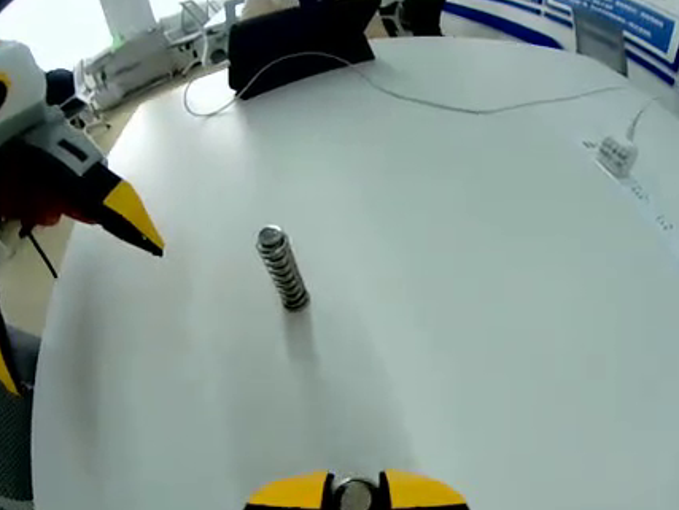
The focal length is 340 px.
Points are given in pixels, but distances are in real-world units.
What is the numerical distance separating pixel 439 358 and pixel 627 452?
0.128 m

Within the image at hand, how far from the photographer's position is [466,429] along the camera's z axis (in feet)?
0.444

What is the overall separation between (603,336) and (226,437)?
0.227 meters

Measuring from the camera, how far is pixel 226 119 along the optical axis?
38.6 centimetres

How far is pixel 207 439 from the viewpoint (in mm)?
145

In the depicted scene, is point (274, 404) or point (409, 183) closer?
point (274, 404)

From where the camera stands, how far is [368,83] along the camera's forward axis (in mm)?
410

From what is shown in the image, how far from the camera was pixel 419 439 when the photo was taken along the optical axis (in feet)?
0.445

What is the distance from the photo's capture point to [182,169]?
32.2 cm

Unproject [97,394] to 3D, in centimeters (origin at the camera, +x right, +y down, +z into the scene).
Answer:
(-16.5, 8.3, 16.6)

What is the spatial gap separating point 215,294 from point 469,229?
0.574 feet

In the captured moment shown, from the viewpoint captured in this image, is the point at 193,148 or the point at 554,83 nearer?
the point at 193,148

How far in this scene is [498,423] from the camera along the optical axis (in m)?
0.134

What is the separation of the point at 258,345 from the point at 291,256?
0.055 m

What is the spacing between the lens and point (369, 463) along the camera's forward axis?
5.15 inches

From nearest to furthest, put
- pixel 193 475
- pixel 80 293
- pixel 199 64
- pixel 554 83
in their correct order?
1. pixel 193 475
2. pixel 80 293
3. pixel 554 83
4. pixel 199 64

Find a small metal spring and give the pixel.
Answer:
(355, 502)

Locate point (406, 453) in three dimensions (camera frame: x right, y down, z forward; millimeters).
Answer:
(30, 91, 132)
